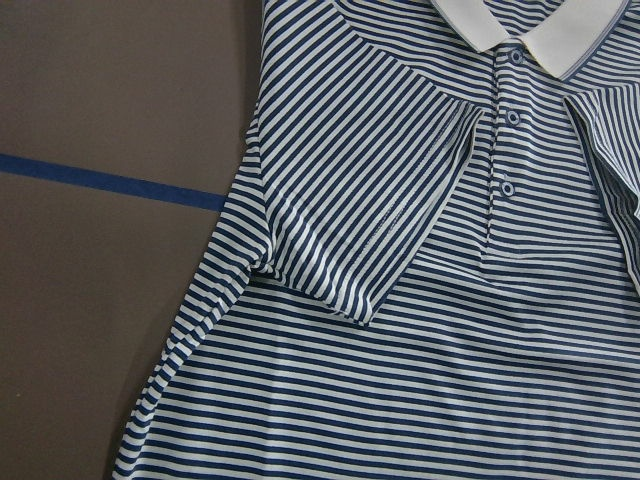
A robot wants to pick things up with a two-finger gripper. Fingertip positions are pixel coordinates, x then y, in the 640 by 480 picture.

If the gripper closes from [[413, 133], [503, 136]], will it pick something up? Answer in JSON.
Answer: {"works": true}

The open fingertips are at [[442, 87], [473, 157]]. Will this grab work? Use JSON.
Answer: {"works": false, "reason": "slips"}

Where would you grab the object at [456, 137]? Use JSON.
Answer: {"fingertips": [[431, 133], [485, 132]]}

